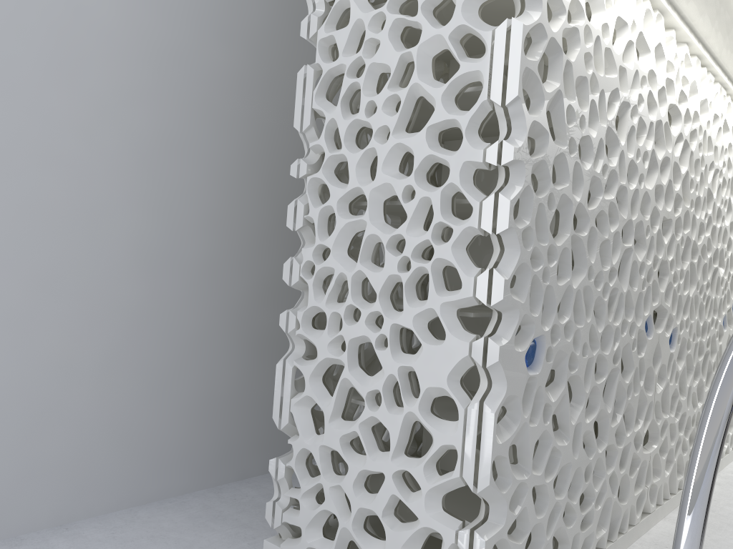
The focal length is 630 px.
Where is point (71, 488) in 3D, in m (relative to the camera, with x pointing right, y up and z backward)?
(-1.63, -1.18, -3.51)

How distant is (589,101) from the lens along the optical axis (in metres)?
2.94

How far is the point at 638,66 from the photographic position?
341 cm

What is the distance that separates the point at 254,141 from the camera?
4324 mm

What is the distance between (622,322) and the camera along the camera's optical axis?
3506 millimetres

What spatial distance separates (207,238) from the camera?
4082mm

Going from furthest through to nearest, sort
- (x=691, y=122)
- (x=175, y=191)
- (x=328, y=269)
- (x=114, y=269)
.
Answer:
(x=691, y=122) > (x=175, y=191) > (x=114, y=269) > (x=328, y=269)

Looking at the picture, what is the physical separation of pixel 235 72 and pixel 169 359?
1.91 metres

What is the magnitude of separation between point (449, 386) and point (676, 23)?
2734 mm

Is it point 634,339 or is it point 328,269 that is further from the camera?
point 634,339

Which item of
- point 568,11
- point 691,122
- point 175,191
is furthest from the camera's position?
point 691,122

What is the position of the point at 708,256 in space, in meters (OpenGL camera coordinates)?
(2.59, 0.14, -4.81)

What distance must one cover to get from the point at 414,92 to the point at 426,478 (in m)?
1.65

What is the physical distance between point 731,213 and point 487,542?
4.15 m

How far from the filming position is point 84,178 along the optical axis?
3461mm

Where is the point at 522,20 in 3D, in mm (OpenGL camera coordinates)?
(610, 992, -2476)

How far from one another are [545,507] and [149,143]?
291cm

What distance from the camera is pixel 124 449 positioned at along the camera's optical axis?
3.73m

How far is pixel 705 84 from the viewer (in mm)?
4478

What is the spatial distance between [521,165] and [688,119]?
2396mm

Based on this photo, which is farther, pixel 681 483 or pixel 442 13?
pixel 681 483

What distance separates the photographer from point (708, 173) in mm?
4639

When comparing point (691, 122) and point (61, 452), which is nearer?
point (61, 452)
